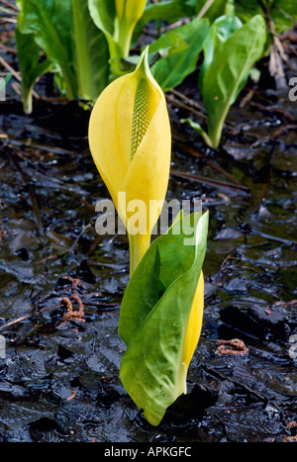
Depth estimate for the green leaf @ column 160, row 316, please. Answer in inches.
It's 24.3 inches away.
camera to the skunk cabbage plant @ column 133, row 151 distance pls
Answer in inches.
Somewhere near 24.9 inches.
What depth would a depth sensor at the camera report for the green plant sprout @ column 166, row 256? Answer in inches.
I'd estimate 25.7 inches.
Is the spot at pixel column 212, row 337 or is the spot at pixel column 146, row 148 the farther one from the camera?
My answer is the spot at pixel column 212, row 337.
Estimate how far from the lens the spot at pixel column 150, row 197 is. Answer in inches.
The depth is 25.1 inches.
Could you tell me how far apart the spot at pixel column 4, row 288 and the green leaf @ column 160, row 316 really are? Answer in inches.
About 10.7 inches apart.
What is the distance between the camera and the spot at pixel column 4, row 288? Answer in inches.
Close to 33.1 inches.
